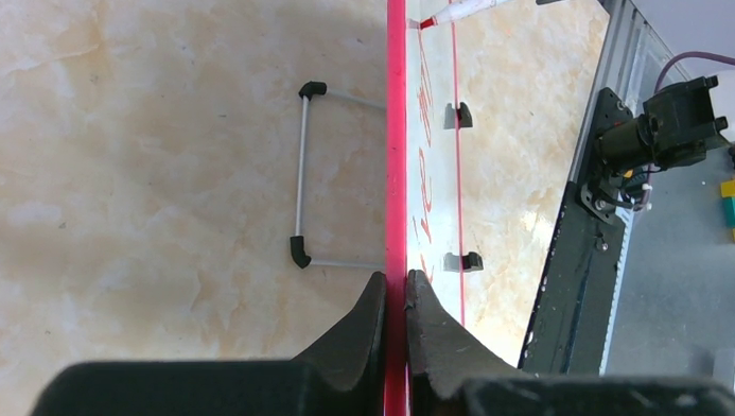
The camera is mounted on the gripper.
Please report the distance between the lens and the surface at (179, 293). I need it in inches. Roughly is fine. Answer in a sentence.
In this image, the depth of the surface at (179, 293) is roughly 13 in.
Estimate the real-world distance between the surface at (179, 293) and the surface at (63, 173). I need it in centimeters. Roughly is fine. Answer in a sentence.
distance from the surface at (179, 293) to the surface at (63, 173) is roughly 10 cm
